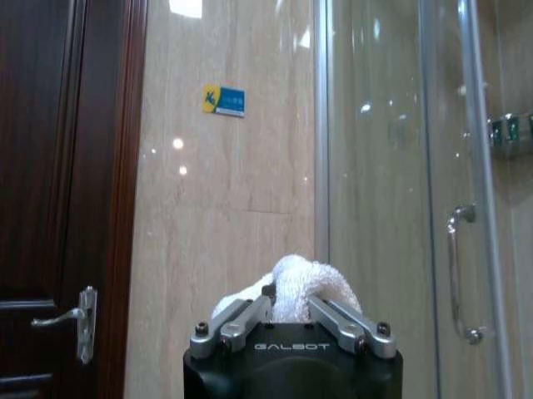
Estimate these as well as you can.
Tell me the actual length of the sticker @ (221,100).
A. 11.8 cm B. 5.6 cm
A
